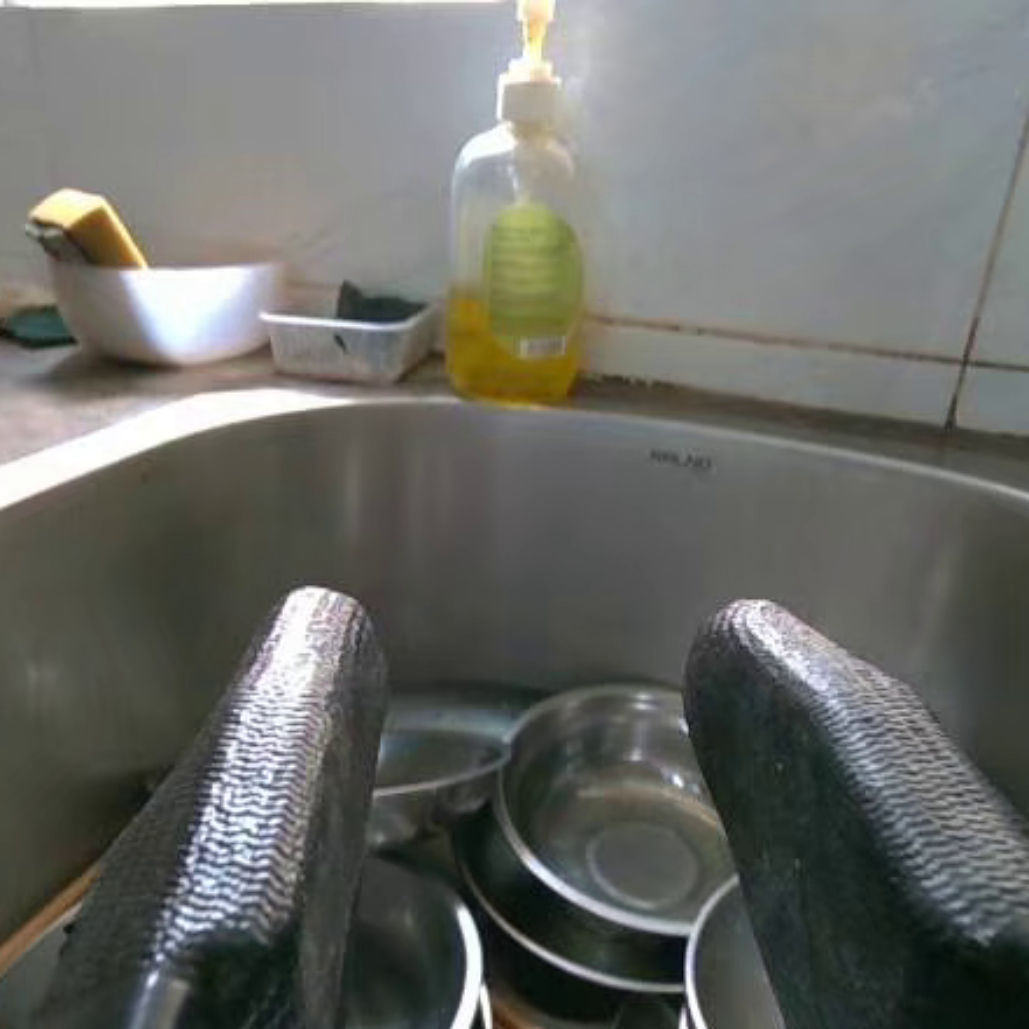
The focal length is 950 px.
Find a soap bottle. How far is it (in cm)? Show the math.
Location: (514, 309)
Edge pixels: (514, 61), (514, 402)
Size in pixels = 402 - 61 = 341 px
Actual size ≈ 16.2 cm
Distance from the camera = focal length · actual size / size in pixels = 950 · 16.2 / 341 = 45.1 cm
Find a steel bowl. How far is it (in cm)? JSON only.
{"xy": [607, 817], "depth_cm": 47.9}
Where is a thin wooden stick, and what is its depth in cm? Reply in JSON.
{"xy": [22, 939], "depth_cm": 37.1}
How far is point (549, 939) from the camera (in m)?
0.397
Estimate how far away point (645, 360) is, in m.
0.525
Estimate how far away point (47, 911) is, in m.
0.384
